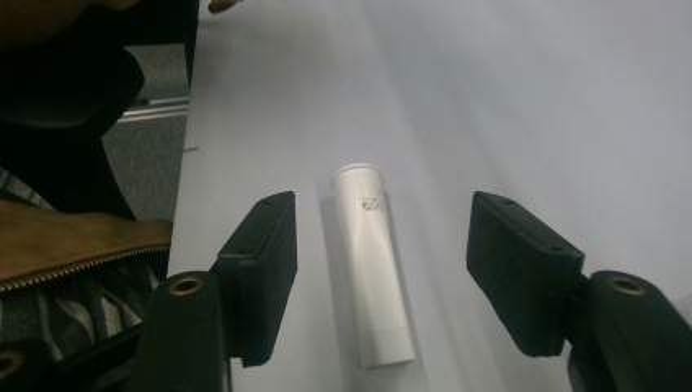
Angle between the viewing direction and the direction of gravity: 33°
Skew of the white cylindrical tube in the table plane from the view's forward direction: 9°
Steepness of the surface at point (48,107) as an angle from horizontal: 8°
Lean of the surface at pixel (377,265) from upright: 84°
